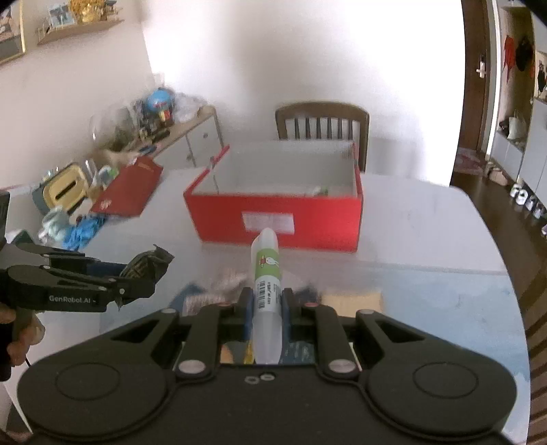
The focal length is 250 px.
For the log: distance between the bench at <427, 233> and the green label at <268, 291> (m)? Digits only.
0.389
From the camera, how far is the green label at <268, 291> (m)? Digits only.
0.128
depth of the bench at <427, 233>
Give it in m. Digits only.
0.392
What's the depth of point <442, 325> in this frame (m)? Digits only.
0.263
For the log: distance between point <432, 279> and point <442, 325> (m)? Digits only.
0.079
